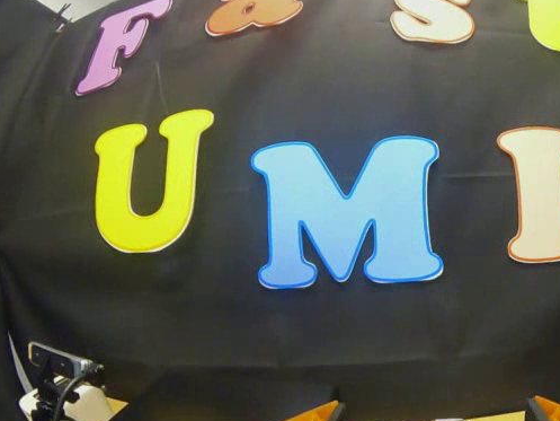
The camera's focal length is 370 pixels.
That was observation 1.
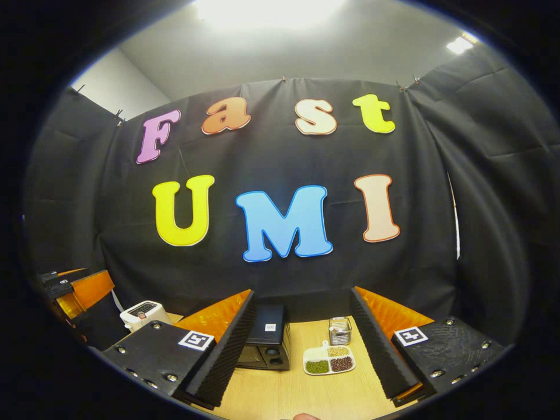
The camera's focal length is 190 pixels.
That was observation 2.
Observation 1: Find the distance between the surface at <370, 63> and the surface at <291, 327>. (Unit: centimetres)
approx 60.4 cm
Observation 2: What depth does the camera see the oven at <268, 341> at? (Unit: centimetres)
Looks like 35.5 cm.
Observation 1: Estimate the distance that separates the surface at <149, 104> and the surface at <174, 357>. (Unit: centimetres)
Around 63.0 cm, point to point.
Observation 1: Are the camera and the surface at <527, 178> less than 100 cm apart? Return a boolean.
True
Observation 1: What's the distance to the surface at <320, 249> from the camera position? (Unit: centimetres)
65.7 cm from the camera.
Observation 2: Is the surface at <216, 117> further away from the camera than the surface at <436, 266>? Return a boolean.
True
